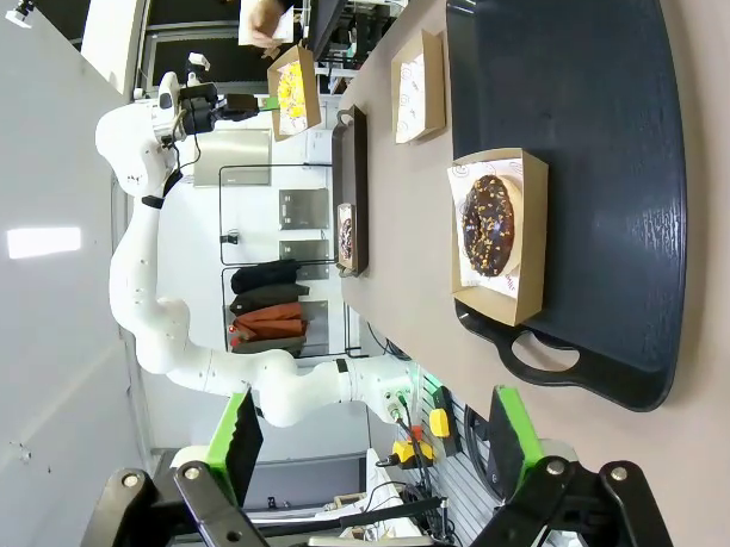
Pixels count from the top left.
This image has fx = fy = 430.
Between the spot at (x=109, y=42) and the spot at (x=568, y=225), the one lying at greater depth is the spot at (x=109, y=42).
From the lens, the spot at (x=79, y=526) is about 2.14 meters away.
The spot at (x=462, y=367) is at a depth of 0.52 meters.
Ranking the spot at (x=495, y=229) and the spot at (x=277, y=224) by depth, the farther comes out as the spot at (x=277, y=224).
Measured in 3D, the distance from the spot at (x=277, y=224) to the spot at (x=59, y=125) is 2.43 meters.
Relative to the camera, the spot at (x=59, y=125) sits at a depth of 2.38 meters.
